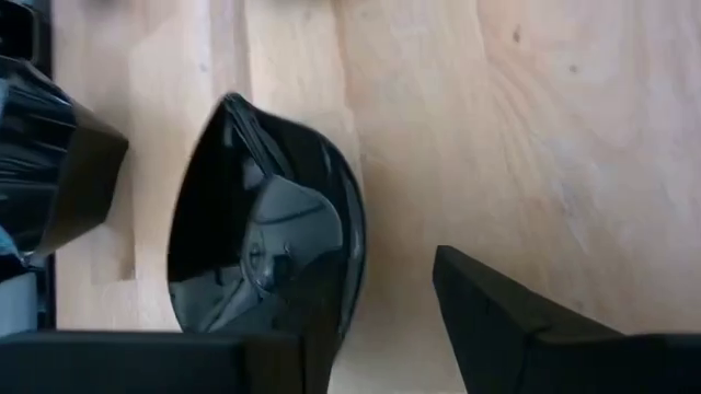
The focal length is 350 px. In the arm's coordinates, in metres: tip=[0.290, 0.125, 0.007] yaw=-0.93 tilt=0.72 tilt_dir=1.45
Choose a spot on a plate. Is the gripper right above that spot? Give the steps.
Plate: at (264, 252)
Going straight down, the gripper lands at: (400, 258)
Gap right in the picture ~ -0.033 m
Gap up in the picture ~ 0.002 m
Picture right, in the arm's axes = (cos(yaw), sin(yaw)) = (cos(-0.93), sin(-0.93)) = (0.598, -0.802)
Picture up, in the arm's axes = (-sin(yaw), cos(yaw)) = (0.802, 0.598)
Move = gap right * picture right + gap up * picture up = -0.033 * (0.598, -0.802) + 0.002 * (0.802, 0.598) = (-0.018, 0.028) m
New position = tip + move = (0.290, 0.125) + (-0.018, 0.028) = (0.272, 0.153) m
Length of the move = sqrt((-0.018)**2 + 0.028**2) = 0.033 m
Lined up (within 0.02 m)? 0.033 >= 0.02, so no
